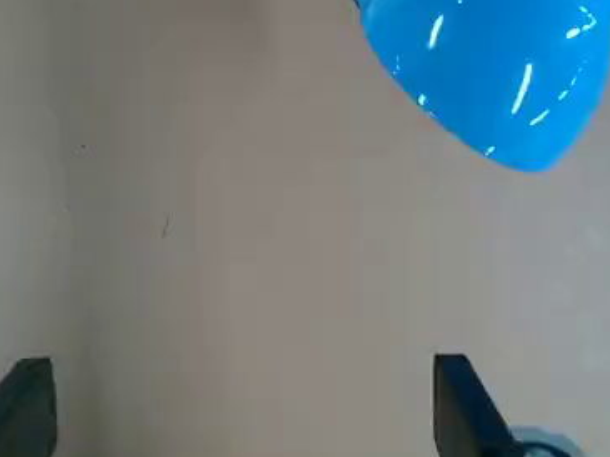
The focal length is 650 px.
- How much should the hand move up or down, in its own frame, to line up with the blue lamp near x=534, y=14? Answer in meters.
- You'd move 0.088 meters up.
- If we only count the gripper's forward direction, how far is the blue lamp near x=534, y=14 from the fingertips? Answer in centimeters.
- The blue lamp near x=534, y=14: 8.3 centimeters.
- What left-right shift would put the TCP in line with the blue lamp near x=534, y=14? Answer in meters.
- 0.096 meters to the right or so.
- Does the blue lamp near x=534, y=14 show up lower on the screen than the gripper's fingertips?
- No.
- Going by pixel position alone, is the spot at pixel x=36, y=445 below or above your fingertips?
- In the image, the spot at pixel x=36, y=445 is below the fingertips.
